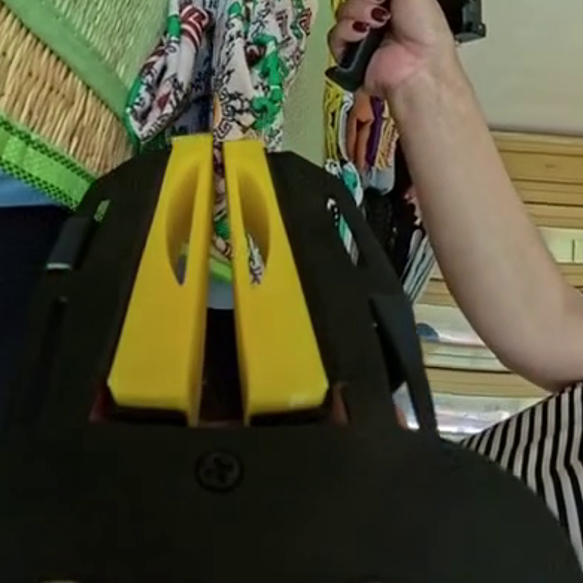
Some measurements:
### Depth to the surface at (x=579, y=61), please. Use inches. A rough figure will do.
It's roughly 58 inches from the lens.

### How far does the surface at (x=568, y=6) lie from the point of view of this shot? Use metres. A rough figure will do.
I'd say 1.18 metres.

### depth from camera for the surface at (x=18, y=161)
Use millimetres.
Looks like 136 millimetres.

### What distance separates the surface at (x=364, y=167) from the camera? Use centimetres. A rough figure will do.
I'd say 141 centimetres.

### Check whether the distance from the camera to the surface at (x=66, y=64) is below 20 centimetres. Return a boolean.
True

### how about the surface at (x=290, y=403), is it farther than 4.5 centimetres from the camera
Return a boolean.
True

